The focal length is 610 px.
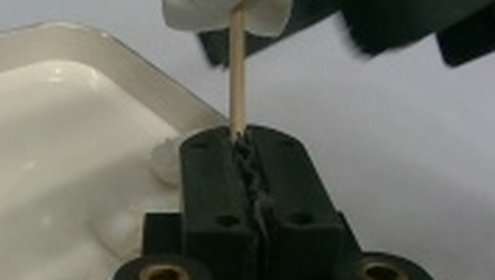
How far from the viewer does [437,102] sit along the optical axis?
1.312 ft

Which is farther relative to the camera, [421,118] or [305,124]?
[421,118]

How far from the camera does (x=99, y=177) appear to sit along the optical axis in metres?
0.245

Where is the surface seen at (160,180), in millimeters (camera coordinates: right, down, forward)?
(-37, 17, 256)

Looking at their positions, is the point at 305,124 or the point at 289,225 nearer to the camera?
the point at 289,225

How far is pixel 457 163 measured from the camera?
348 mm

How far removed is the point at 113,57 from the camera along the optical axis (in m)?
0.300

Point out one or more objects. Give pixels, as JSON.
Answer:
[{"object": "wooden skewer", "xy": [236, 76]}]

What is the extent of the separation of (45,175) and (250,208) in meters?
0.172

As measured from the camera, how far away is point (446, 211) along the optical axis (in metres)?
0.307

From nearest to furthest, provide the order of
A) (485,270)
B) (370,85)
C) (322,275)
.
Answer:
1. (322,275)
2. (485,270)
3. (370,85)

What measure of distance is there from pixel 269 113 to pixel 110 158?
103 millimetres

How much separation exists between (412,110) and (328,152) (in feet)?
0.294

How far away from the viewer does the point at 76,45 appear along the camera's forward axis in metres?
0.302

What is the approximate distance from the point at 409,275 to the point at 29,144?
0.206 m

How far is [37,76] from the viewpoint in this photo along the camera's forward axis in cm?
28.6

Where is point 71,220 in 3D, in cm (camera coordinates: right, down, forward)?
(-6.7, 3.0, 22.3)

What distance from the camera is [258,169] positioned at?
97 millimetres
